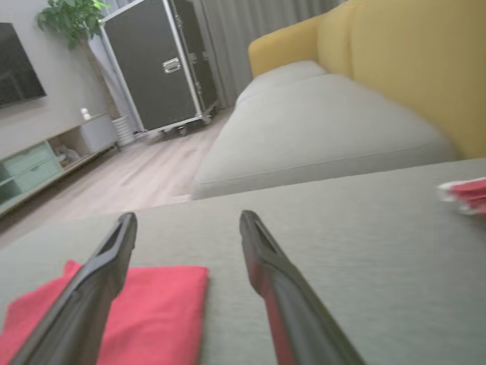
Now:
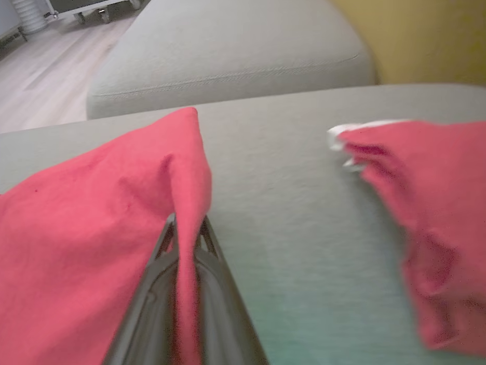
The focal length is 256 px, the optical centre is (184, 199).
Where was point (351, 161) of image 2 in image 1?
[466, 207]
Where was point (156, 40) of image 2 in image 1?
[249, 141]
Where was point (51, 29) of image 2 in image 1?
[139, 142]
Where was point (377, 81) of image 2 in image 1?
[460, 157]
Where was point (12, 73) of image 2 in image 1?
[109, 174]
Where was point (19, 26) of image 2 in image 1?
[116, 141]
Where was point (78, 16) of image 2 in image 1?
[161, 132]
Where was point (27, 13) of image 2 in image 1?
[123, 132]
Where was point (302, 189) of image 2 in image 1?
[429, 231]
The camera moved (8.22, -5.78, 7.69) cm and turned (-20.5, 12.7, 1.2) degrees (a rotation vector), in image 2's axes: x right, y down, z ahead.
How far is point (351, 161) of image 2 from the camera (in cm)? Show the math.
In image 1: (466, 207)
Lens distortion: too large to triangulate
Estimated depth ≈ 17.8 cm
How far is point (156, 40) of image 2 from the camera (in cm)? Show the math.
In image 1: (249, 141)
Lens distortion: small
Corrected for the turn = (249, 141) rotated by (20.5, -12.7, -1.2) degrees = (194, 34)
Disparity in x = 194 - 156 = 38 px
Pixels from centre = 194 - 184 = 10 px
Depth = (focal length × move right - pixels from centre × move ahead) / disparity = (256 × 8.22 - 10 × 7.69) / 38 = (2104.32 - 76.9) / 38 = 2027.42 / 38 = 53.4 cm
